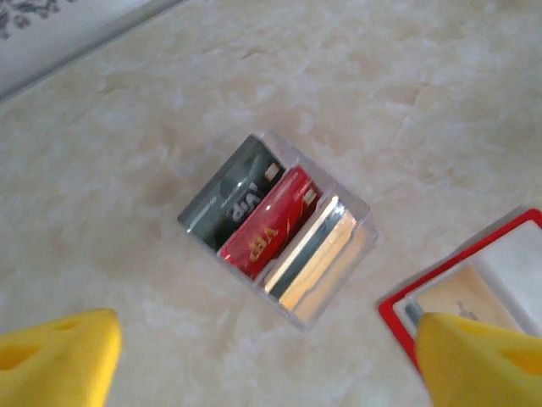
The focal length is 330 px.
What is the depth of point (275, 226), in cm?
25.3
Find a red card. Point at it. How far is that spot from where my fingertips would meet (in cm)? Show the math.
Where the fingertips would meet: at (268, 328), depth ≈ 9.4 cm
Red card: at (275, 220), depth ≈ 25.2 cm
Forward = object depth - fingertip depth = 25.2 - 9.4 = 15.8 cm
Right of the fingertips ≈ 0.7 cm
Down from the fingertips ≈ -2.3 cm
Distance = √(forward² + right² + down²) = √(15.8² + 0.7² + (-2.3)²) = 16.0 cm
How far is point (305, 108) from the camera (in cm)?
33.5
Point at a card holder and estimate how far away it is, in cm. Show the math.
Pixel: (307, 232)
Edges: (219, 171), (346, 277)
Size in pixels = √((346 - 219)² + (277 - 171)²) = 165 px
Actual size ≈ 13.4 cm
Distance = focal length × actual size / size in pixels = 330 × 13.4 / 165 = 26.8 cm
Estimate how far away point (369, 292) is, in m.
0.275
